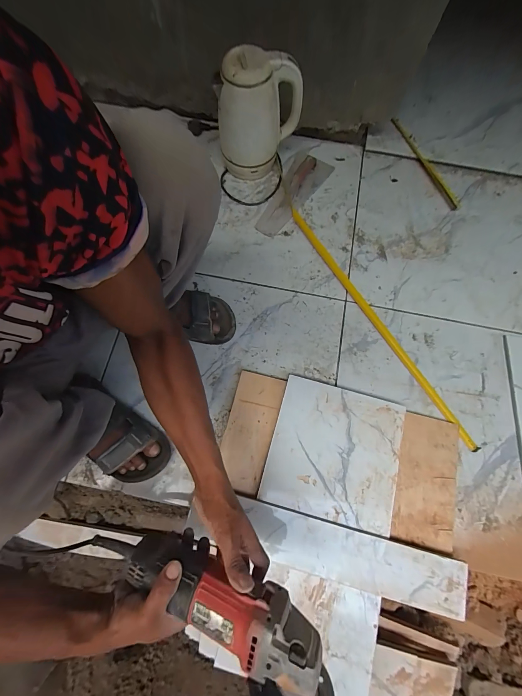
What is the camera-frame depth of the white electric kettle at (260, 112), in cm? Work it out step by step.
Edges: (259, 46), (249, 180)
Real size parallel to the image plane ≈ 32.2 cm
Apparent size = √((259 - 249)² + (180 - 46)²) = 134 px
Focal length ≈ 280 px
Distance from the camera = focal length × real size / apparent size = 280 × 32.2 / 134 = 67.3 cm
